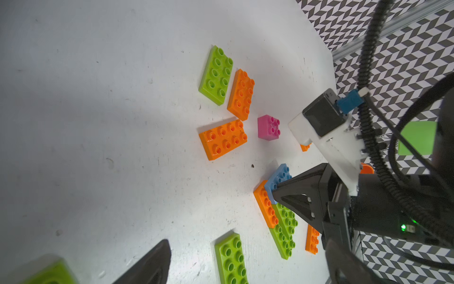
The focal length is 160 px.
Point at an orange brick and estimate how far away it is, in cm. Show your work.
Pixel: (226, 137)
Opposite edges: (219, 126), (229, 151)
Size in pixels = sqrt((229 - 219)^2 + (151 - 126)^2) = 27 px
Physical size ≈ 3.2 cm
Depth = focal length * physical size / size in pixels = 160 * 3.2 / 27 = 19.0 cm
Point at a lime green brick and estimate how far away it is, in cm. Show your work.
Pixel: (220, 64)
Opposite edges: (210, 99), (223, 52)
Size in pixels = sqrt((223 - 210)^2 + (99 - 52)^2) = 49 px
Physical size ≈ 6.3 cm
Depth = focal length * physical size / size in pixels = 160 * 6.3 / 49 = 20.6 cm
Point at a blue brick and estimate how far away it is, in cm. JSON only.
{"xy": [281, 175], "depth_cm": 26.8}
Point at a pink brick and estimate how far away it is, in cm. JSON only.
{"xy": [268, 123], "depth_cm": 25.3}
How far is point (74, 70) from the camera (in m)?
0.115
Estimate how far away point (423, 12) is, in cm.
52.3
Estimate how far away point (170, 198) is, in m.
0.153
